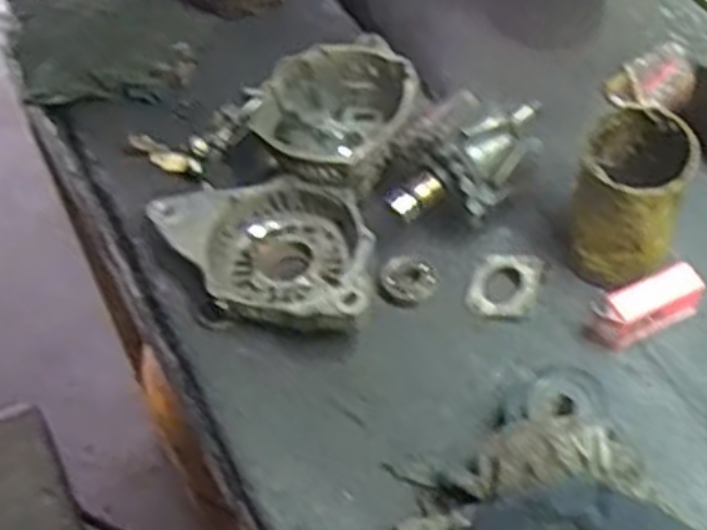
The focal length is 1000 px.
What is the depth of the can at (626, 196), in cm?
69.7
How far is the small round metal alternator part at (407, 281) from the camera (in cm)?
73.2
